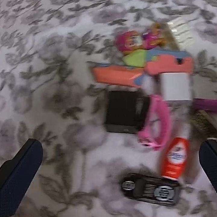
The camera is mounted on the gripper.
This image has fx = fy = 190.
Question: Could a parallel gripper set to 3 centimetres close around the black box at (125,116)?
Answer: Nope.

Question: Which sits closer to the camera, the white charger block at (176,87) or the black toy car at (150,190), in this frame?
Answer: The black toy car.

Question: Where along the depth axis is the black box at (125,116), counting from the camera?
Answer: Roughly 23.8 centimetres.

Question: Give me the range from the camera to the floral bed cover at (29,50).
Answer: Roughly 37.5 centimetres.

Question: Report the depth value at the orange toy gun at (120,73).
Answer: Roughly 27.3 centimetres.

